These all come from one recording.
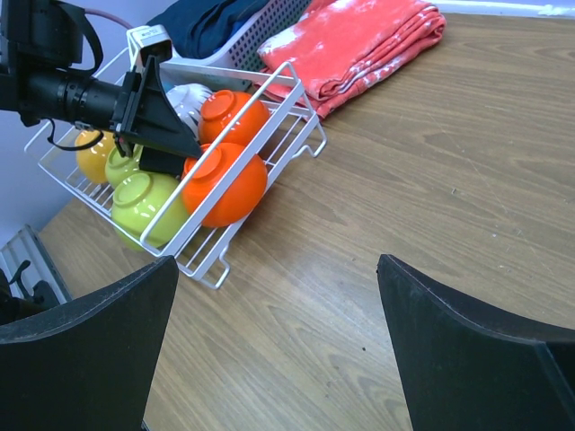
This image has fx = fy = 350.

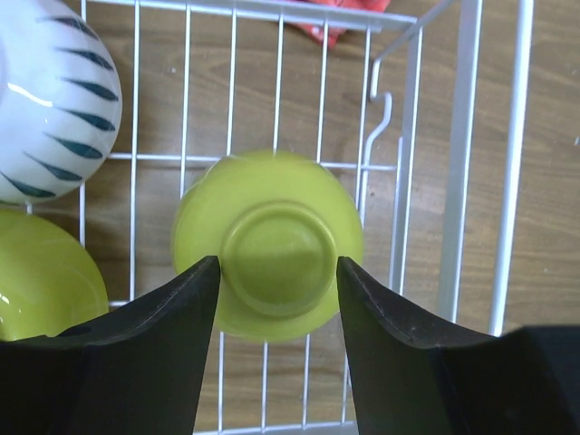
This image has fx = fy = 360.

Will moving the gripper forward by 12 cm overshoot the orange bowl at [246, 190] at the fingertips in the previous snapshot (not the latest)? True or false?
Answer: false
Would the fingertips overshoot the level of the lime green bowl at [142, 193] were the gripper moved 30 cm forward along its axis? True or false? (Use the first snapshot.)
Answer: true
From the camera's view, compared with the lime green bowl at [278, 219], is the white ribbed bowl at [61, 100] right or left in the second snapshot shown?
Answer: left
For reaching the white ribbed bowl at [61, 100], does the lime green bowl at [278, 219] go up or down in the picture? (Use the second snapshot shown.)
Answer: up
